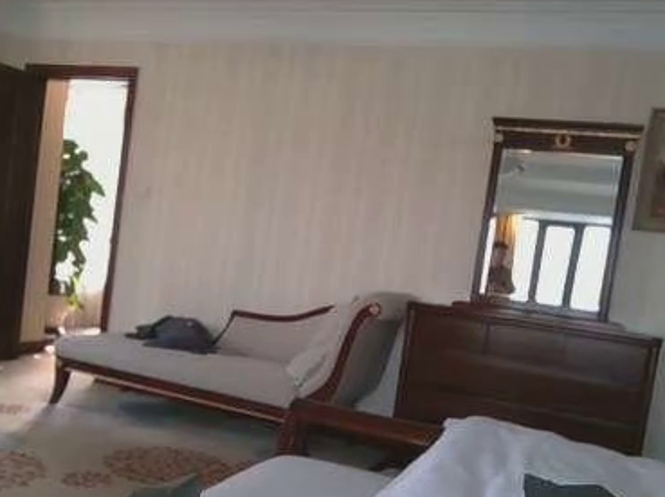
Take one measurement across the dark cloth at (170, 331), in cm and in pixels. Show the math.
Actual size ≈ 46.7 cm
Edge pixels: (137, 327), (213, 338)
Size in pixels = √((213 - 137)² + (338 - 327)²) = 77 px
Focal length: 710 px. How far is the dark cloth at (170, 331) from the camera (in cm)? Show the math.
Distance = focal length × actual size / size in pixels = 710 × 46.7 / 77 = 430.6 cm
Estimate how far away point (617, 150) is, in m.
3.467
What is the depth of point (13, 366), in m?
4.640
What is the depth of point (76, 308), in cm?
524.5
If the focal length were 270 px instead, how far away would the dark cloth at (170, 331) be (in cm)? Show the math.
Distance = focal length × actual size / size in pixels = 270 × 46.7 / 77 = 163.8 cm
